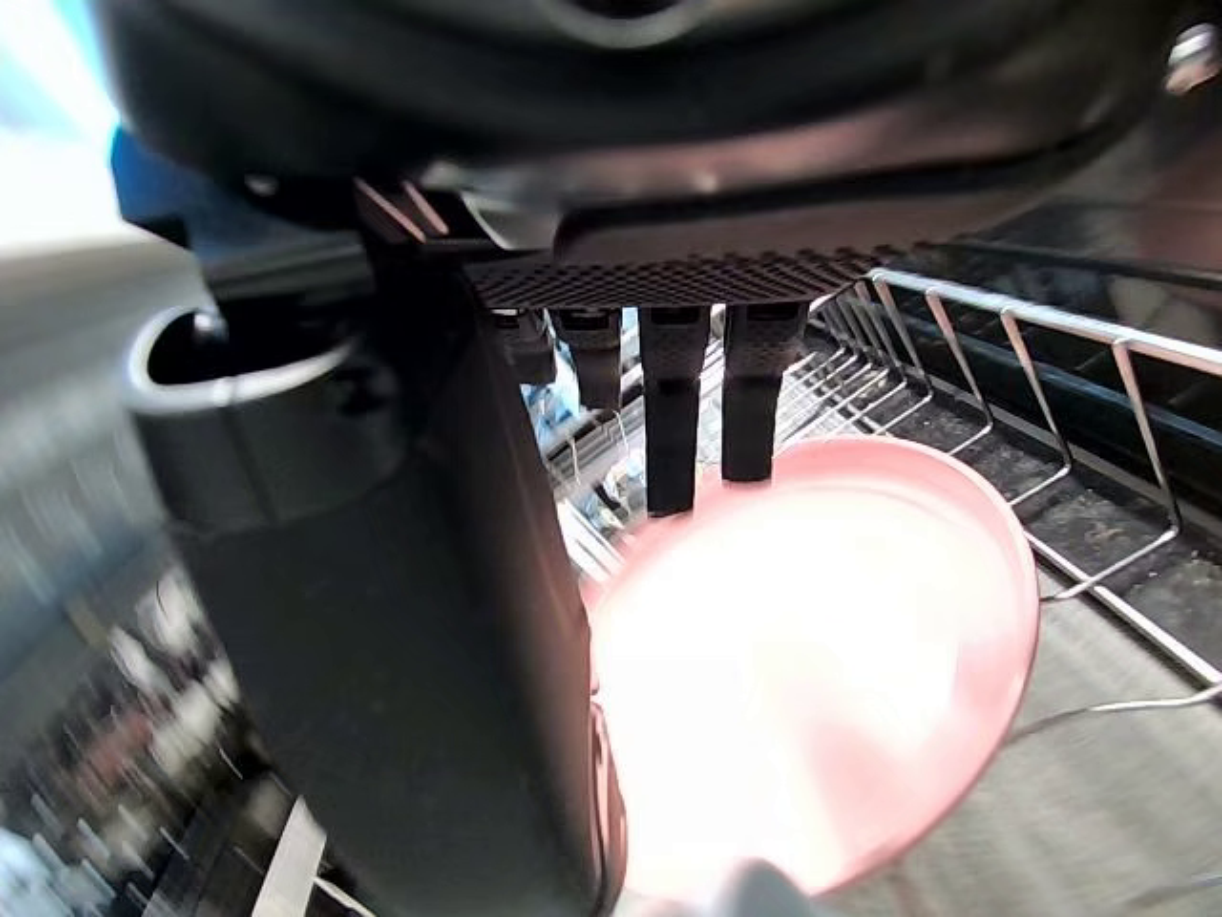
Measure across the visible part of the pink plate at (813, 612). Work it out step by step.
Physical size ≈ 16.2 cm
Opposite edges: (790, 449), (853, 879)
Size in the image = √((853 − 790)² + (879 − 449)²) = 435 px
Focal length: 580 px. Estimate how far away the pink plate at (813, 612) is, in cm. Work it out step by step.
Depth = focal length × physical size ÷ size in the image = 580 × 16.2 ÷ 435 = 21.6 cm
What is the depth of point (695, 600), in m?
0.267
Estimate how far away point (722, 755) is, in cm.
21.1
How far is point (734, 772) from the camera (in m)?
0.205
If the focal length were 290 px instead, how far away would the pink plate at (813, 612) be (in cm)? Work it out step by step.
Depth = focal length × physical size ÷ size in the image = 290 × 16.2 ÷ 435 = 10.8 cm
